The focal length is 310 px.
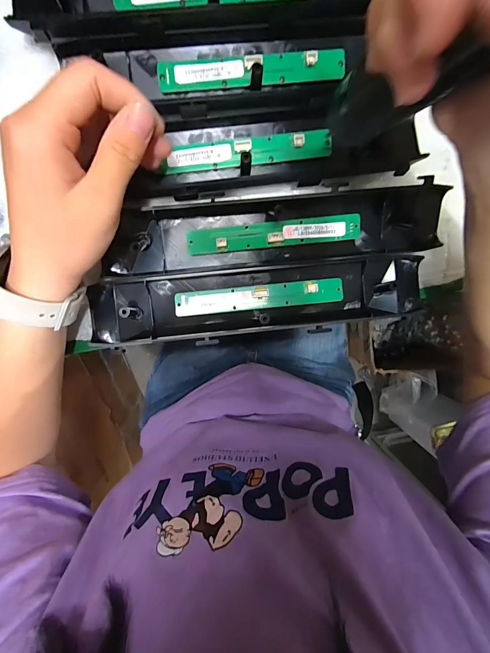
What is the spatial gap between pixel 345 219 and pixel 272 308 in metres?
0.092

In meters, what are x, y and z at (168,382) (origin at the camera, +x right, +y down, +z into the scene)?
(-0.113, 0.083, 0.462)

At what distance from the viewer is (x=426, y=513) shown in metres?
0.215

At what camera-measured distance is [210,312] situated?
10.14 inches

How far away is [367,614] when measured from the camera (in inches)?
6.36

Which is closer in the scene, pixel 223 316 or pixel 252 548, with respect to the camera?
pixel 252 548

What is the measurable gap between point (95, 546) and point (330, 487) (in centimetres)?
18.4

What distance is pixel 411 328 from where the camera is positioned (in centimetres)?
95.0

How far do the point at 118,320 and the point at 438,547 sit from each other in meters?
0.269

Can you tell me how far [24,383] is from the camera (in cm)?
22.3

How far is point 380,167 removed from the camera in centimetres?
24.8

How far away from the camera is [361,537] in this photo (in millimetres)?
199

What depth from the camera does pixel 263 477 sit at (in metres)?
0.260

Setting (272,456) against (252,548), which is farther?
(272,456)

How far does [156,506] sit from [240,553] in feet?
0.259

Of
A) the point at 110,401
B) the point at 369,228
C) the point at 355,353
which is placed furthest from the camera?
the point at 355,353

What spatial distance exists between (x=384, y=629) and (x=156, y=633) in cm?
12.2

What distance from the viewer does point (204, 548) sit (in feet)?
0.689

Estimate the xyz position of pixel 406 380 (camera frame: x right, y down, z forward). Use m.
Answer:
(0.524, 0.176, 1.008)

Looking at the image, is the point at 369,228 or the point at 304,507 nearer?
the point at 304,507

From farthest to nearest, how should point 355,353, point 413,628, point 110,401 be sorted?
point 355,353 → point 110,401 → point 413,628

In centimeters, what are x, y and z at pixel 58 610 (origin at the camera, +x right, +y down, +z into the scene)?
(-11.5, 17.7, 19.3)

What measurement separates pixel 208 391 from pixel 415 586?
281mm
